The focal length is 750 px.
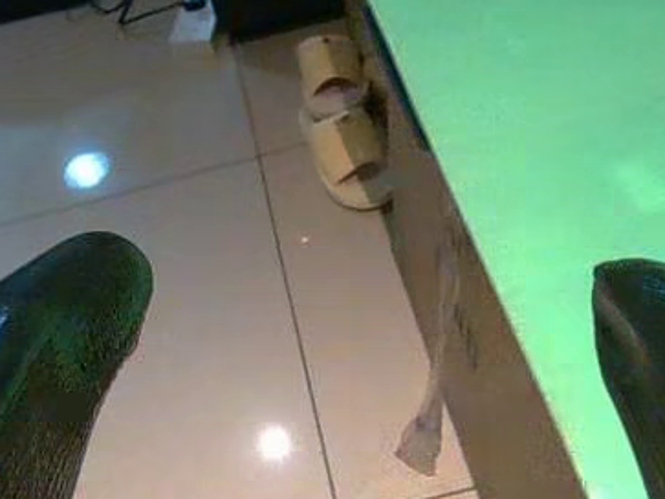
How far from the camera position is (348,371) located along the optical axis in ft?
2.90

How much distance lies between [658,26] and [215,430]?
0.67m

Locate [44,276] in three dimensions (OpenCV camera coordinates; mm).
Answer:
(-33, 3, 85)

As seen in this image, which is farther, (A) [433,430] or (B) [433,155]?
(A) [433,430]

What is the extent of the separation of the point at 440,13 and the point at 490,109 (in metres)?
0.07

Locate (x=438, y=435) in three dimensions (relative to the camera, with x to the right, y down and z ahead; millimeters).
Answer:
(115, 202, 830)

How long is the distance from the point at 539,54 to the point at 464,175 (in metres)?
0.08

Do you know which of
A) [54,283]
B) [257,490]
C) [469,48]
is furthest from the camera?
[257,490]

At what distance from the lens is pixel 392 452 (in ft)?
2.73

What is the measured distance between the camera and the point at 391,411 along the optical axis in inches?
33.69

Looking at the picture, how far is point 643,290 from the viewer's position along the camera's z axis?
0.09 m

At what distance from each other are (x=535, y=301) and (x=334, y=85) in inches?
32.19

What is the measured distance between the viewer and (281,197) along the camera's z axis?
1028 millimetres

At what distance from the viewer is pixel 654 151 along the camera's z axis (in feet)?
1.03

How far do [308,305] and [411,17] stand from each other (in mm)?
591

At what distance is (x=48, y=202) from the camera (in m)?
1.07

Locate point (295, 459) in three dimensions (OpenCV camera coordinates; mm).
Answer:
(-42, 233, 839)

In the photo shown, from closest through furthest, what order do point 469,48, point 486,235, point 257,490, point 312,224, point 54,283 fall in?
1. point 54,283
2. point 486,235
3. point 469,48
4. point 257,490
5. point 312,224

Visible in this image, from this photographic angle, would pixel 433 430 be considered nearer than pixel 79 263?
No

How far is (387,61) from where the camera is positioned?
1.240ft

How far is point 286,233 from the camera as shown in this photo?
0.99 metres

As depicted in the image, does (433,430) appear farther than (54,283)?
Yes
